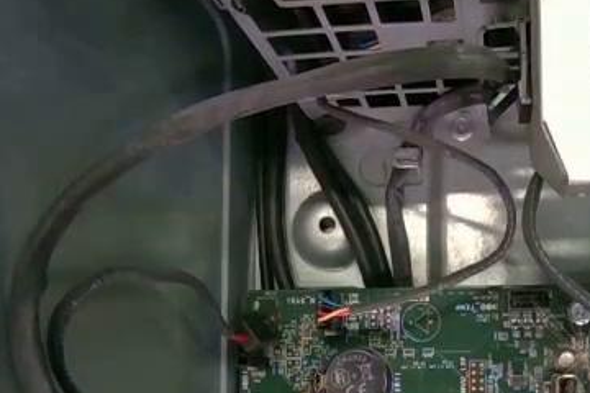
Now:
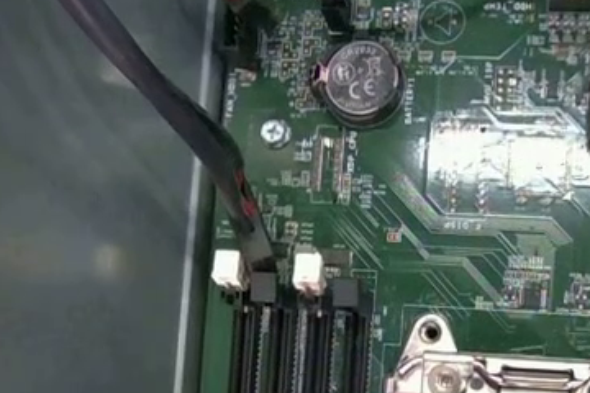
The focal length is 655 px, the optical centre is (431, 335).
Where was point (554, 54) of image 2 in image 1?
[518, 348]
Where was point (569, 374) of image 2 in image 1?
out of view
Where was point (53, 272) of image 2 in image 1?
out of view
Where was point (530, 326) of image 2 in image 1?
out of view
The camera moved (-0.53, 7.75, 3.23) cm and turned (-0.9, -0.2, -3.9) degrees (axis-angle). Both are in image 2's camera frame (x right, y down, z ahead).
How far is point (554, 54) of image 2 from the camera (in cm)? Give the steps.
Match in image 1: (518, 348)
Lens distortion: small
With the camera's turn undone = (518, 348) rotated by (0.9, 0.2, 3.9) degrees = (520, 344)
Shift in y = 344 − 54 = 290 px
Pixels from centre = 344 − 335 = 9 px
Depth = (focal length × move down − pixels from centre × move ahead) ÷ shift = (655 × 7.75 − 9 × 3.23) ÷ 290 = (5076.25 − 29.07) ÷ 290 = 5047.18 ÷ 290 = 17.4 cm
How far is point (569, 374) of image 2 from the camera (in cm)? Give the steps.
Match in image 1: out of view, so can't triangulate
Depth ≈ 16.1 cm
